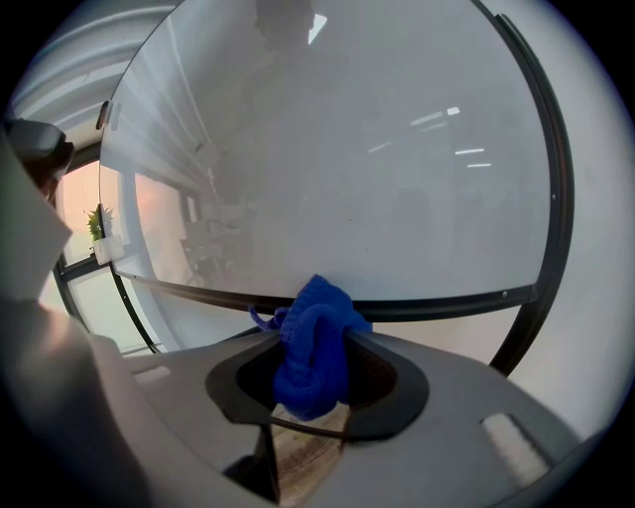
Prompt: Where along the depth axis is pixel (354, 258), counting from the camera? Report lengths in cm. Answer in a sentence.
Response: Relative to the camera, pixel (354, 258) sits at a depth of 10.0 centimeters.

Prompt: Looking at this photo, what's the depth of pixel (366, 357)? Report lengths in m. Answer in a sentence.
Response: The camera is separated from pixel (366, 357) by 0.072 meters.

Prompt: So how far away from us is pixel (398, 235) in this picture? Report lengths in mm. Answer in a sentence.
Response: In camera coordinates, pixel (398, 235) has a depth of 89 millimeters.

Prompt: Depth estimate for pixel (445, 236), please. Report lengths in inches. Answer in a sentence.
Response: The distance from the camera to pixel (445, 236) is 3.2 inches.

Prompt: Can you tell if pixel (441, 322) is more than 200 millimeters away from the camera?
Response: nope

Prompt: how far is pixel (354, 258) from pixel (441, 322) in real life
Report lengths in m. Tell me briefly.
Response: Straight-line distance, pixel (441, 322) to pixel (354, 258): 0.097 meters.

